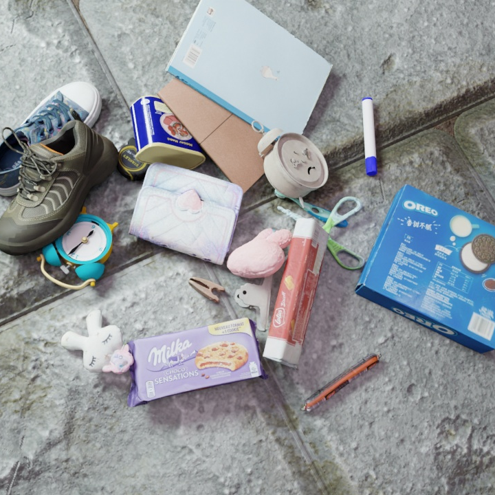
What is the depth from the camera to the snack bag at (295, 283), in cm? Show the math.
Edges: (314, 218), (278, 362)
Real size across the line of sight ≈ 22.7 cm
Size in the image = √((314 - 278)² + (362 - 218)²) = 148 px
Focal length ≈ 630 px
Distance = focal length × real size / size in the image = 630 × 22.7 / 148 = 96.6 cm
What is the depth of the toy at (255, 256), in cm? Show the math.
Edges: (232, 273), (291, 233)
Real size across the line of sight ≈ 11.2 cm
Size in the image = √((291 - 232)² + (273 - 233)²) = 71 px
Distance = focal length × real size / size in the image = 630 × 11.2 / 71 = 99.4 cm
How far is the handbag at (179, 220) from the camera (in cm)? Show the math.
Edges: (137, 196), (235, 227)
Real size across the line of sight ≈ 16.2 cm
Size in the image = √((235 - 137)² + (227 - 196)²) = 103 px
Distance = focal length × real size / size in the image = 630 × 16.2 / 103 = 99.1 cm
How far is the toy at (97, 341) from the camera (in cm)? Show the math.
Edges: (86, 318), (132, 362)
Real size across the line of sight ≈ 9.5 cm
Size in the image = √((132 - 86)² + (362 - 318)²) = 64 px
Distance = focal length × real size / size in the image = 630 × 9.5 / 64 = 93.5 cm
